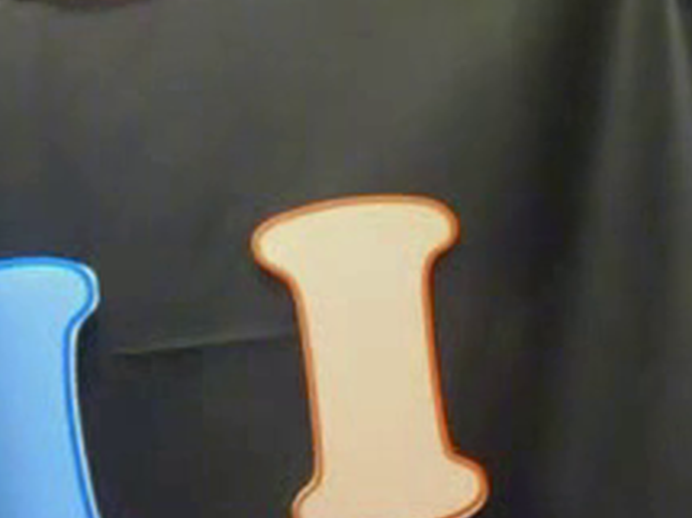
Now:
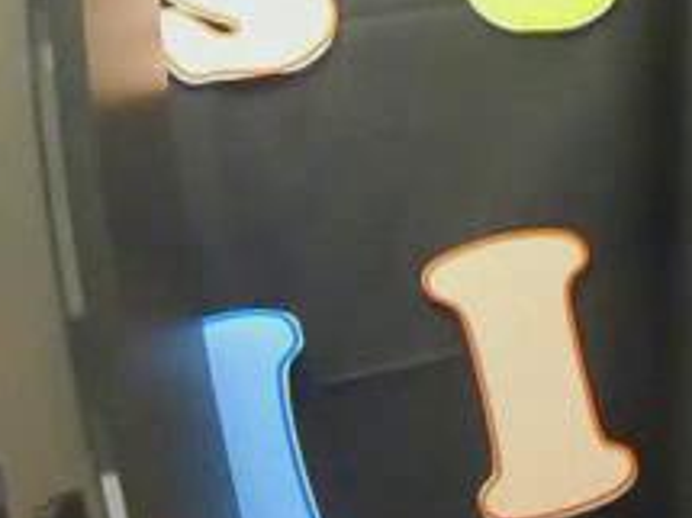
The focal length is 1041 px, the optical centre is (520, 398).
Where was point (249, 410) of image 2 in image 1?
[23, 376]
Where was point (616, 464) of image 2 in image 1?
[464, 481]
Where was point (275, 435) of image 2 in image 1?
[52, 409]
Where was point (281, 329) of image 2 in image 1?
[75, 286]
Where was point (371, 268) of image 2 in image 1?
[195, 225]
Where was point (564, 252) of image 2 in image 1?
[429, 226]
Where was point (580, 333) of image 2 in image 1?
[437, 322]
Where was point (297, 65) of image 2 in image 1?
out of view
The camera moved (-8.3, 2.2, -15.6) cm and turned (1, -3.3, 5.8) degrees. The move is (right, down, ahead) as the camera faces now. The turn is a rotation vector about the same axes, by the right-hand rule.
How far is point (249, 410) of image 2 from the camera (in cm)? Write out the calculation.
Match in image 1: (23, 376)
Lens distortion: too large to triangulate
Depth ≈ 87.8 cm
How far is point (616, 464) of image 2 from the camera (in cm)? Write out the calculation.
Match in image 1: (464, 481)
Lens distortion: too large to triangulate
Depth ≈ 101.0 cm
